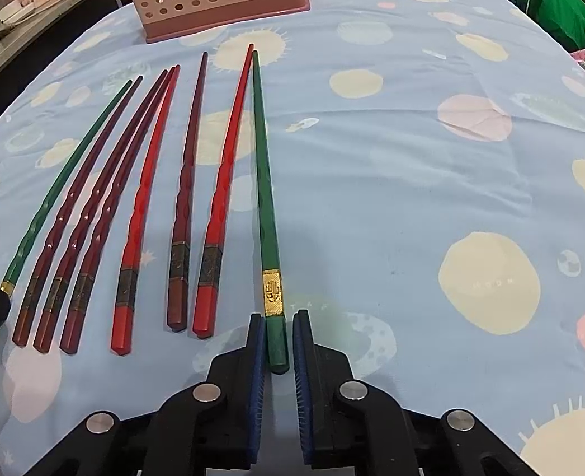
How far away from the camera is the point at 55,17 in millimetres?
403

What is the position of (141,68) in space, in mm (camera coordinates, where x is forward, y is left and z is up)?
(276, 141, 160)

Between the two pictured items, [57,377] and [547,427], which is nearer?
[547,427]

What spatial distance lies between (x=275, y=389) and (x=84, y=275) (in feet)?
0.359

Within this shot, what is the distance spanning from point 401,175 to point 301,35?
178 mm

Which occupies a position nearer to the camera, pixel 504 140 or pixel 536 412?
pixel 536 412

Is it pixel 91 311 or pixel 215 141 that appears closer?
pixel 91 311

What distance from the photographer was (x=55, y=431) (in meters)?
0.110

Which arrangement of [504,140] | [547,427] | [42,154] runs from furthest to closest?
[42,154]
[504,140]
[547,427]

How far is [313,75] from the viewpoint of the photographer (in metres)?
0.221

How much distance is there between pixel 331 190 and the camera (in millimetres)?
163

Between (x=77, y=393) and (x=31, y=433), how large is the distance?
0.126 feet

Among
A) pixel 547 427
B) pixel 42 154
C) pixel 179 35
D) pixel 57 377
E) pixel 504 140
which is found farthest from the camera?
pixel 179 35

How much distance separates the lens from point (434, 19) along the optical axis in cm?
26.5

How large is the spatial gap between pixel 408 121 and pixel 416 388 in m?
0.142

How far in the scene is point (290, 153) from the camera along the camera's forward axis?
0.180m

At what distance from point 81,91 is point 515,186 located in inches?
14.64

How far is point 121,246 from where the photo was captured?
0.161 meters

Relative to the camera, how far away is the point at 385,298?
0.130 metres

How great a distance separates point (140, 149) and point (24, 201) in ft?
0.339

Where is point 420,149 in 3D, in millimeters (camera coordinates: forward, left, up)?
(170, -68, 47)

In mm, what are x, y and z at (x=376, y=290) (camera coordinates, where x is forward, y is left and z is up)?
(132, -33, -21)

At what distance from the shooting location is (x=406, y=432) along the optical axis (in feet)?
0.206
